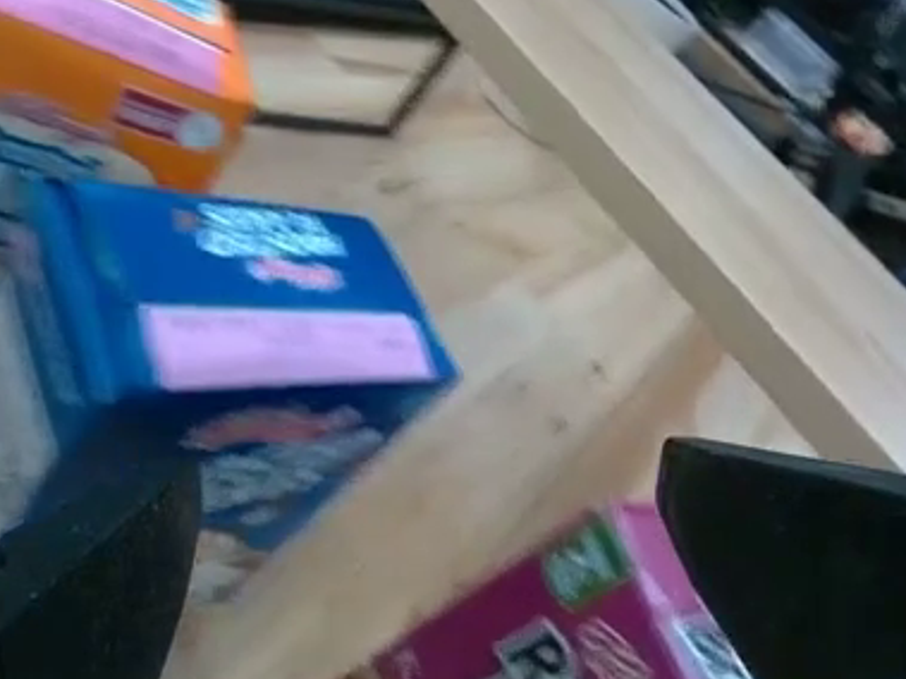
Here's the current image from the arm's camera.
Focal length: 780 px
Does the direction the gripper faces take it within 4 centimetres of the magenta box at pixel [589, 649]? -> no
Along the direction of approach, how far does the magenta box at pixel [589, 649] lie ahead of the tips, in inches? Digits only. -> 0.9
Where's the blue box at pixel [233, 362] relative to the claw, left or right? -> left
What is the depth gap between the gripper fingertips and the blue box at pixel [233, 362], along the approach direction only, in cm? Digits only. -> 1.7
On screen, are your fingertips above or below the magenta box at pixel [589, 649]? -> above
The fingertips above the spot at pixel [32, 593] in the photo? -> yes
